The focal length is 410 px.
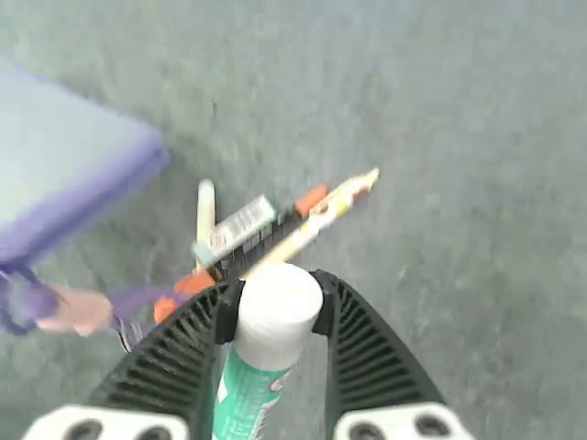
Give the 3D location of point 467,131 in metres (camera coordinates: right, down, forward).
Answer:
(0.127, -0.069, 0.320)

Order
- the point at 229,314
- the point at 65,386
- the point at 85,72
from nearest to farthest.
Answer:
the point at 229,314, the point at 65,386, the point at 85,72

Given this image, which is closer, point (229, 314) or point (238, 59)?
point (229, 314)

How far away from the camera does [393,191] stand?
1.001 feet

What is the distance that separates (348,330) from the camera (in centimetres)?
10.5

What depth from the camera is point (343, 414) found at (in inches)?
3.15

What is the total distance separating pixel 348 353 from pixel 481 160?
261mm

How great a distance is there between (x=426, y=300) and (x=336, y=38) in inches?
8.64

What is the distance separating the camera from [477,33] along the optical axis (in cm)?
34.4

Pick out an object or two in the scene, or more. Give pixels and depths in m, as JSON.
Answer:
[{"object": "glue stick", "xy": [273, 316], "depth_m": 0.108}, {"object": "pens", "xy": [271, 229], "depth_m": 0.284}]

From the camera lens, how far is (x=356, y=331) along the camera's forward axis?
0.344 feet

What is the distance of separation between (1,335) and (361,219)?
0.253m

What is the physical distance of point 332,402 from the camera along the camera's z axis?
0.084 meters

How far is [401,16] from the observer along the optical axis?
1.138 feet

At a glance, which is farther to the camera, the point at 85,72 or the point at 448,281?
the point at 85,72

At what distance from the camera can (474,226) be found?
0.980 feet

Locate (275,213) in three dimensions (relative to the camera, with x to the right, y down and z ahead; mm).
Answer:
(-20, -5, 298)

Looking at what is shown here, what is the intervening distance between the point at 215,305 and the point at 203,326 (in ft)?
0.035
